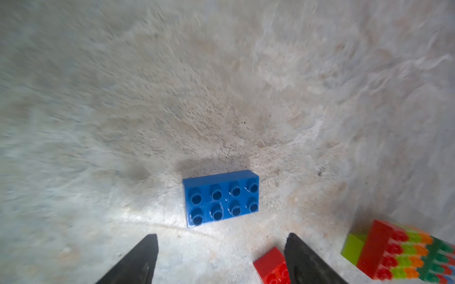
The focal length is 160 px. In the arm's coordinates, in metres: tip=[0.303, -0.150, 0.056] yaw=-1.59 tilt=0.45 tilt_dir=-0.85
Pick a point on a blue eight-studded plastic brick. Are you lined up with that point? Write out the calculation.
Blue eight-studded plastic brick: at (222, 199)
Where the gripper would land: (210, 215)
Gap right in the picture ≈ 0.009 m
Gap up in the picture ≈ 0.010 m
Picture right, in the arm's axes = (cos(yaw), sin(yaw)) = (cos(-1.59), sin(-1.59)) = (-0.019, -1.000)
Picture up, in the arm's axes = (-sin(yaw), cos(yaw)) = (1.000, -0.019)
Move = gap right * picture right + gap up * picture up = 0.009 * (-0.019, -1.000) + 0.010 * (1.000, -0.019) = (0.010, -0.009) m
Target = tip + move = (0.303, -0.150) + (0.010, -0.009) = (0.313, -0.159) m
Distance to move = sqrt(0.010^2 + (-0.009)^2) = 0.013 m
Lined up (within 0.02 m)? 0.013 < 0.02, so yes
